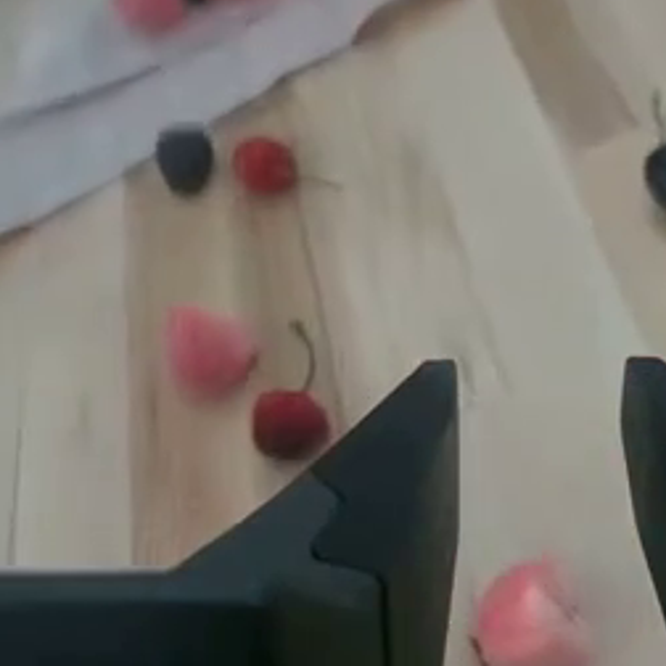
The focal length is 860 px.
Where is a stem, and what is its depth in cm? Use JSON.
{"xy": [302, 331], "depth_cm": 30.4}
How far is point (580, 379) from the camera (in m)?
0.264
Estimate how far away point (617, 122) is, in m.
0.316
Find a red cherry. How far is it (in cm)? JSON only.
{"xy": [265, 162], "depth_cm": 33.3}
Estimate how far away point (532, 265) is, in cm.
29.2
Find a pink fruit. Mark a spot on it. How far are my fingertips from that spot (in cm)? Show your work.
Where the fingertips would meet: at (542, 387), depth ≈ 10.9 cm
Pink fruit: at (529, 632), depth ≈ 22.0 cm
Forward = object depth - fingertip depth = 22.0 - 10.9 = 11.1 cm
Right of the fingertips ≈ 0.8 cm
Down from the fingertips ≈ 8.2 cm
Total distance = √(forward² + right² + down²) = √(11.1² + 0.8² + 8.2²) = 13.8 cm
